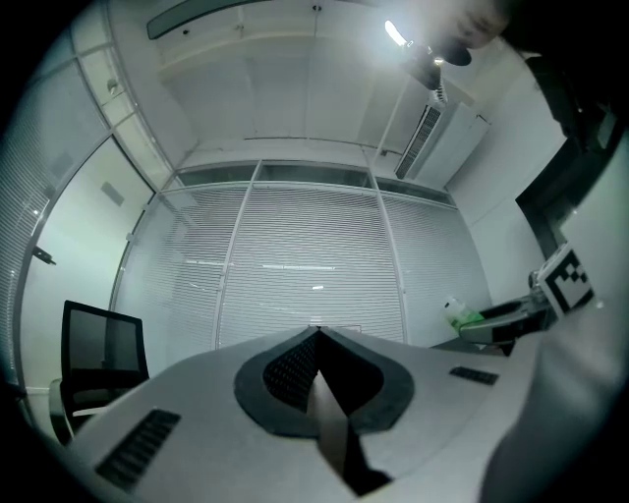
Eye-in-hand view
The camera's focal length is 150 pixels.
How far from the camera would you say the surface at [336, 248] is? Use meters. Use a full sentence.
In this image, the depth of the surface at [336, 248] is roughly 1.120 m.
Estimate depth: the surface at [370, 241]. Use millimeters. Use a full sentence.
From the lens, the surface at [370, 241] is about 1181 mm away.
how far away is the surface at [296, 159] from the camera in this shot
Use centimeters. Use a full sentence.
The surface at [296, 159] appears at a camera distance of 152.3 cm.
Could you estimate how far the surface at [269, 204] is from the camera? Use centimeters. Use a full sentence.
Looking through the camera, the surface at [269, 204] is about 123.0 cm away.
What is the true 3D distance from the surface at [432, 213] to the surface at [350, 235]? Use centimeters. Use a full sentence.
The segment joining the surface at [432, 213] and the surface at [350, 235] has a length of 111.4 cm.
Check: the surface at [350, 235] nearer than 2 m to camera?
Yes
